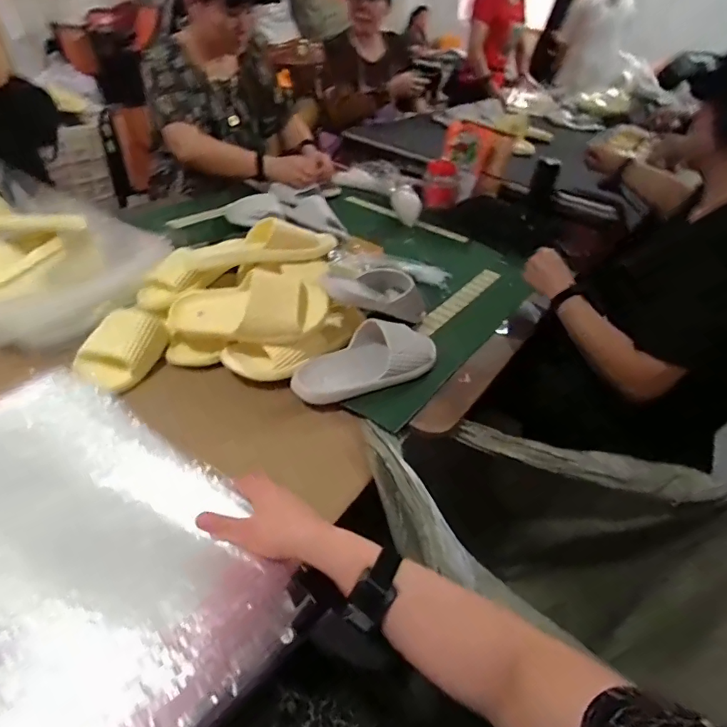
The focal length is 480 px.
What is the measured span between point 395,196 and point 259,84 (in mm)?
651

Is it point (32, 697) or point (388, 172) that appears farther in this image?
point (388, 172)

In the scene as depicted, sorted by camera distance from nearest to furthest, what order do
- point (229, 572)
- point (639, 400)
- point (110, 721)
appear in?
point (110, 721)
point (229, 572)
point (639, 400)

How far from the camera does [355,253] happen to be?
1116 mm

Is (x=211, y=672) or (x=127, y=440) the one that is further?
(x=127, y=440)

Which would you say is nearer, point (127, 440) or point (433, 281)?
point (127, 440)

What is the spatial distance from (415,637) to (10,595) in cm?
35.3

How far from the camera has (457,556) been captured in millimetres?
555

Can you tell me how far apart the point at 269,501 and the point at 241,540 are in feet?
0.152

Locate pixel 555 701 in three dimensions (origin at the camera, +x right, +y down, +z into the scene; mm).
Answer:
(148, 259, 366)

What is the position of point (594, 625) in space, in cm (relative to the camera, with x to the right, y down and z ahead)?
(48.3, 54.7, 99.7)

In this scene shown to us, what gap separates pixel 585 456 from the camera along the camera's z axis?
74.9cm

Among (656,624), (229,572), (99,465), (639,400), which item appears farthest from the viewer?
(639,400)

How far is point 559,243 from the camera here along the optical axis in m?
1.584

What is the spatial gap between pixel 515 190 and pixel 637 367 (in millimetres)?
765

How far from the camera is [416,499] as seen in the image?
0.607m

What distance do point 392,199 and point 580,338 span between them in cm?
67.3

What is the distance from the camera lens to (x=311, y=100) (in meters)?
2.398

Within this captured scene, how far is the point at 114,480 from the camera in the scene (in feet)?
1.702

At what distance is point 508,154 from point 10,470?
146.5 cm

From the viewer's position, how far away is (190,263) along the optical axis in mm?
815

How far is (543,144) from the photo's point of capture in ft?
6.170

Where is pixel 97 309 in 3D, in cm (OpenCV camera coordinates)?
(-43.8, -8.9, 78.6)
